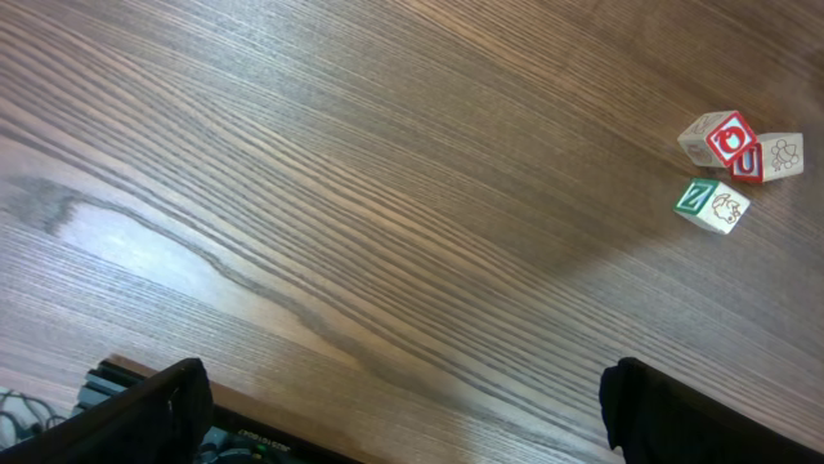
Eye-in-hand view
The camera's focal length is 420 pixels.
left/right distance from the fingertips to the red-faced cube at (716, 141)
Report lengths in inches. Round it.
Should be 9 in right.

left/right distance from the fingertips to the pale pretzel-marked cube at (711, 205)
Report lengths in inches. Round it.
Should be 9 in right.

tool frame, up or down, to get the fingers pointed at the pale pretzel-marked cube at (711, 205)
The gripper should go down.

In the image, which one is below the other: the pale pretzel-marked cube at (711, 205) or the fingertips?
The fingertips appear below the pale pretzel-marked cube at (711, 205) in the image.

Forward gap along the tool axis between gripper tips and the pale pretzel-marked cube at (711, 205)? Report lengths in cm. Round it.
21 cm forward.

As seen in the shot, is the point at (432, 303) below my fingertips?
No.

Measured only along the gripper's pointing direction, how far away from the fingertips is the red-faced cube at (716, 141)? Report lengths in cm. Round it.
Around 23 cm forward.

